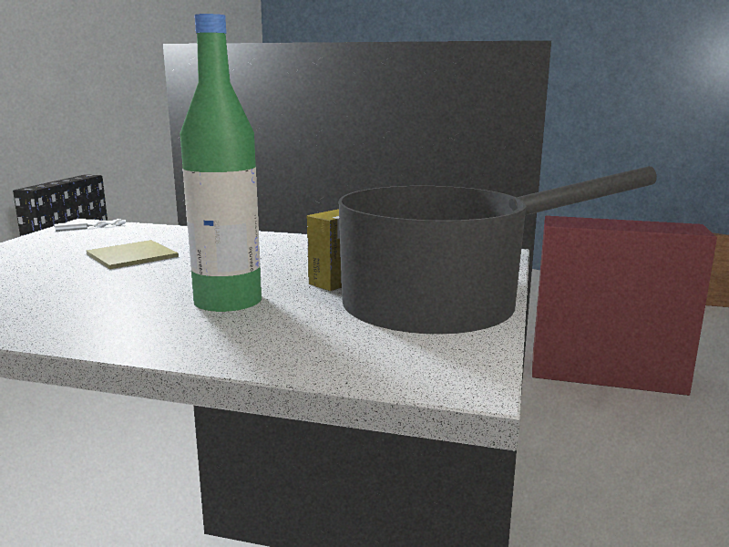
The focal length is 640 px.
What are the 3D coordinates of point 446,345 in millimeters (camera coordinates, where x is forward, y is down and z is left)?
(606, 69, -77)

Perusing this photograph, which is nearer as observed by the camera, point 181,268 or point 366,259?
point 366,259

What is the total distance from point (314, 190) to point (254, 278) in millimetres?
690

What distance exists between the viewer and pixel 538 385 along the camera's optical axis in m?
2.571

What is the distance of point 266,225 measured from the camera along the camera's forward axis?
4.662 ft

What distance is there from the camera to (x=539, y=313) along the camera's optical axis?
2.545 meters

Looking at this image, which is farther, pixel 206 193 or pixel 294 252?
pixel 294 252

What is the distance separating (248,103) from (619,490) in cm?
153.6

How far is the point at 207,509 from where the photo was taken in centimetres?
170.2

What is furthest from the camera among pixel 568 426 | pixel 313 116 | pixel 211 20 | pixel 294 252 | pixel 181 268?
pixel 568 426

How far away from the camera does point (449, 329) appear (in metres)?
0.633

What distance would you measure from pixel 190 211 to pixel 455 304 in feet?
0.952

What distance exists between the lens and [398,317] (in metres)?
0.636

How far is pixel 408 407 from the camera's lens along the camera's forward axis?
0.501 m

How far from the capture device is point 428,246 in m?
0.605

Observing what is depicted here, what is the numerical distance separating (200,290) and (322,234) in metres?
0.153

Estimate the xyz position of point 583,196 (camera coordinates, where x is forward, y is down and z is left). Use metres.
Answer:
(0.718, -0.086, -0.246)
